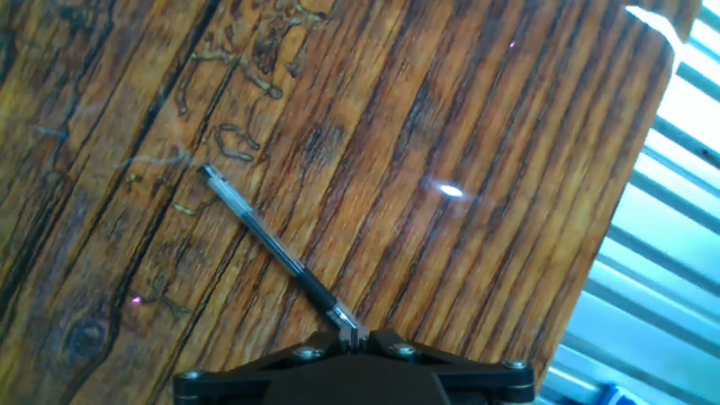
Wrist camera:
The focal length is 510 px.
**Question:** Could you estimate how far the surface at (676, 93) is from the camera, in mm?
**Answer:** approximately 346 millimetres

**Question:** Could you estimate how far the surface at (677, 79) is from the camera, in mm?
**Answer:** approximately 345 millimetres

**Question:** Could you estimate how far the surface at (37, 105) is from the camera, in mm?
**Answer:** approximately 271 millimetres

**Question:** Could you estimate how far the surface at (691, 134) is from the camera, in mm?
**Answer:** approximately 353 millimetres

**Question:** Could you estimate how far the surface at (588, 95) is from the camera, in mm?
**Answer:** approximately 333 millimetres

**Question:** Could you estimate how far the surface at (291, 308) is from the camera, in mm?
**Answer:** approximately 310 millimetres

